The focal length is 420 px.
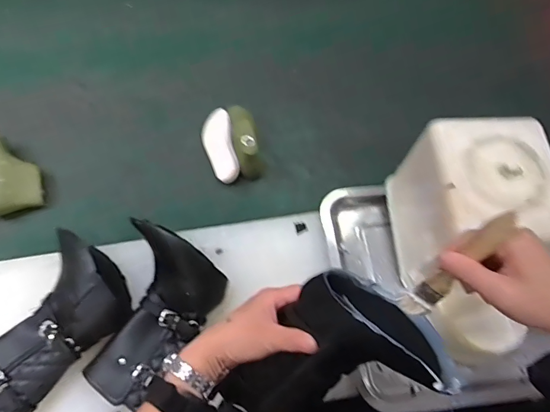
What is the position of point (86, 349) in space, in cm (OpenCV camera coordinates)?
(-22.0, 16.8, 49.1)

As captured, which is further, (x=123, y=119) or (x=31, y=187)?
(x=123, y=119)

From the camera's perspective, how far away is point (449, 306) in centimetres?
49.7

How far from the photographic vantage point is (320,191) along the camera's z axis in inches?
27.39

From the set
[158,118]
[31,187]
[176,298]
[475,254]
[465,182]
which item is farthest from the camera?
[158,118]

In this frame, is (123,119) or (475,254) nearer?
(475,254)

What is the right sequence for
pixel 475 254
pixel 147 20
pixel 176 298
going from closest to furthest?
pixel 475 254 < pixel 176 298 < pixel 147 20

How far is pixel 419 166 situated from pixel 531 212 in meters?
0.130

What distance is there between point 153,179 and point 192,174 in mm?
66

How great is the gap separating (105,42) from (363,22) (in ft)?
2.230

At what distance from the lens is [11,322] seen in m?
0.536

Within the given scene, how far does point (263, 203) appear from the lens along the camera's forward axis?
26.47 inches

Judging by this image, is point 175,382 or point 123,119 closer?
point 175,382

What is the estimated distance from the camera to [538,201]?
43.0 cm

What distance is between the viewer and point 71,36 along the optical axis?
85.3 centimetres

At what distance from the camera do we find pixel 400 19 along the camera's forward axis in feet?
3.398

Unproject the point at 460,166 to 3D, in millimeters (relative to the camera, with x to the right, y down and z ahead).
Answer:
(192, -42, 444)

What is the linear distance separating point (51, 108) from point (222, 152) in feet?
1.103

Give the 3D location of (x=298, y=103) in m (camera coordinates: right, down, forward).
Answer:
(0.043, -0.188, 0.777)

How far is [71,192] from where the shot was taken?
0.675 meters

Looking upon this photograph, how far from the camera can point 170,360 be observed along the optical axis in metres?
0.393

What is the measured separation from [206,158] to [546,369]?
0.523 meters

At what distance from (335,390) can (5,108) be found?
2.346ft
